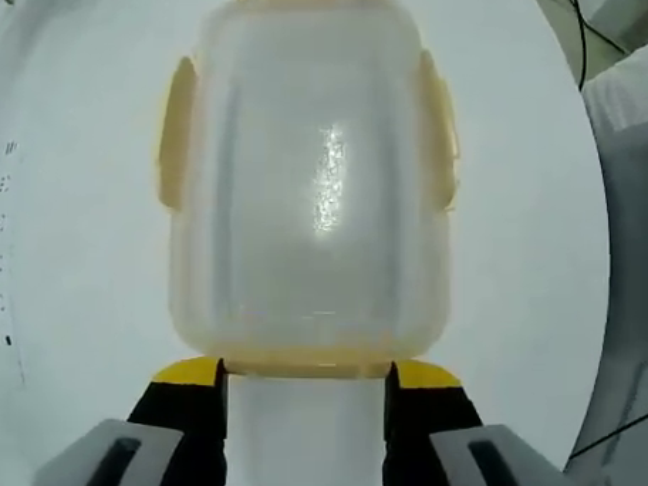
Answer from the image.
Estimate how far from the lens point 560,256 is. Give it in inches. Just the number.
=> 6.9
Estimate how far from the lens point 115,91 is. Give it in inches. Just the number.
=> 7.0
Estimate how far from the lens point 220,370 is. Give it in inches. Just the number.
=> 3.6
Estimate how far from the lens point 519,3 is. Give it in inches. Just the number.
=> 7.5
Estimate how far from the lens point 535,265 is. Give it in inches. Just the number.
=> 6.9
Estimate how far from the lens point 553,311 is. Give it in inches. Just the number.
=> 6.9
